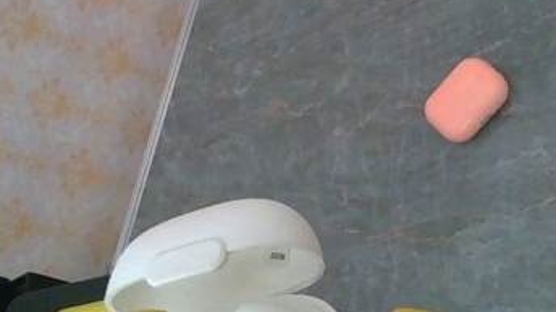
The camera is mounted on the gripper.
Is the coral-pink case at (x=466, y=101) narrow enough to fit between fingers that open to 2cm?
Answer:
No
Which way does the coral-pink case at (x=466, y=101) need to move, left or right, to be horizontally centred in the photo?
Answer:
left
